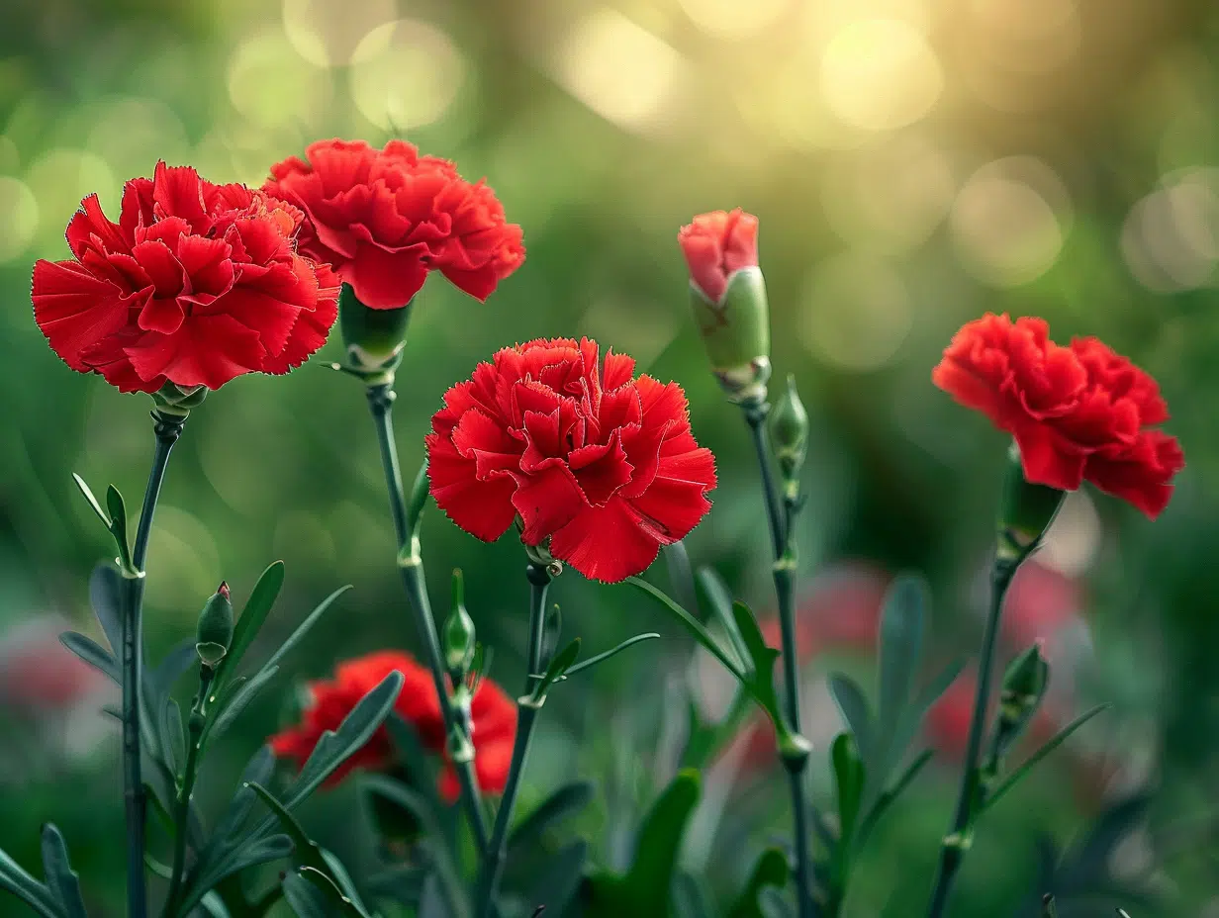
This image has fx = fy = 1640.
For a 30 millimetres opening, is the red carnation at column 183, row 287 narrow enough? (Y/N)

N

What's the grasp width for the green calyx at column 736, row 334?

15 millimetres

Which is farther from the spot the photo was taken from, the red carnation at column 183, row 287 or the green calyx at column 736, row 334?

the green calyx

